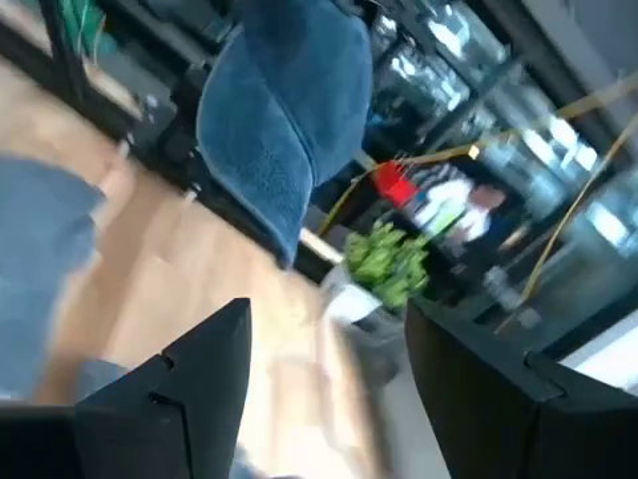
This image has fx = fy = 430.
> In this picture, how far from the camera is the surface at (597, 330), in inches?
151.7 in
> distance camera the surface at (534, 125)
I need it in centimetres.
331.0 cm
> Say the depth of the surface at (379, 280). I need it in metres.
0.619 m
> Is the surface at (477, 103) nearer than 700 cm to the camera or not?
yep
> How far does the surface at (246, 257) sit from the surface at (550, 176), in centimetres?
341.3 cm
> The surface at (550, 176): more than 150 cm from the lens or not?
yep
